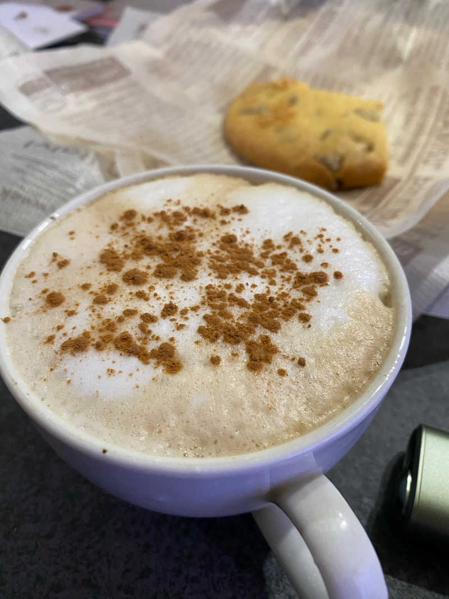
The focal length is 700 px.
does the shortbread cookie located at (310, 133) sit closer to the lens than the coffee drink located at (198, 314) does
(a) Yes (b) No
b
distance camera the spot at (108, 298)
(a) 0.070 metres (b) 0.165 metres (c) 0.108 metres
b
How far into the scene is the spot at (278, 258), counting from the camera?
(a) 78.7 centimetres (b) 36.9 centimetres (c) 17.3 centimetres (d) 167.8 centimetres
c
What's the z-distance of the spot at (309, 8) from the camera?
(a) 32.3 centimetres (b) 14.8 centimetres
a
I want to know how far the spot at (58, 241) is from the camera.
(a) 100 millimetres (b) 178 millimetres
b
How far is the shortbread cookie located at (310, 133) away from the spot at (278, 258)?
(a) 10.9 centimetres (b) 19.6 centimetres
a
